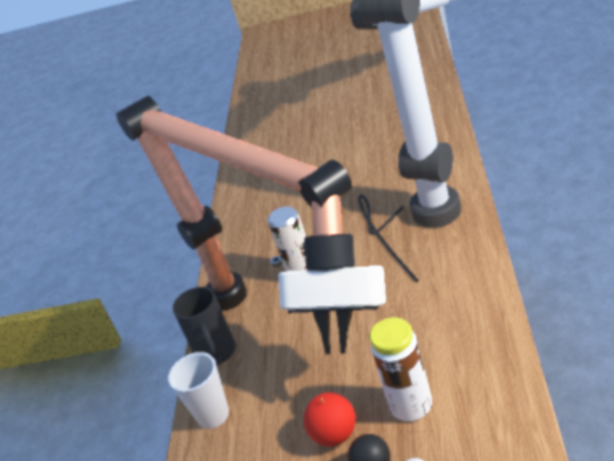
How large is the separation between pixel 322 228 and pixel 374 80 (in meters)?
0.879

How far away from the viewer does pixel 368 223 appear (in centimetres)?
153.2

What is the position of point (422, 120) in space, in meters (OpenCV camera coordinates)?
(0.190, -0.179, 1.363)

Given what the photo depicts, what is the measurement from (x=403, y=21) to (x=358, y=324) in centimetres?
47.9

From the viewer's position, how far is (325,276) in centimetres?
114.8

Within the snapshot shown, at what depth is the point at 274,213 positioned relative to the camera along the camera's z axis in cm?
140.8

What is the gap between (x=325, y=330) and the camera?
1.161 metres

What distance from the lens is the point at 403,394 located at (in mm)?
1139

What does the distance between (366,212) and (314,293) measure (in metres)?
0.447

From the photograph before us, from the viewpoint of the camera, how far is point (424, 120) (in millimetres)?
1365

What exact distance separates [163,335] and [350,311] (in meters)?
1.807

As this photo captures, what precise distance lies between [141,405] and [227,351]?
4.536ft

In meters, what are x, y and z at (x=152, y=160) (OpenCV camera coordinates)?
(-0.245, -0.110, 1.321)

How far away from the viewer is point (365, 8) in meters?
1.245

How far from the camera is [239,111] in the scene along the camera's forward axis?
2006 millimetres

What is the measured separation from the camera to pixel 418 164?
4.640ft

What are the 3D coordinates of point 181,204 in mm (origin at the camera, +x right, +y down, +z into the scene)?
(-202, -43, 1346)

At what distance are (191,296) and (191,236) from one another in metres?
0.098
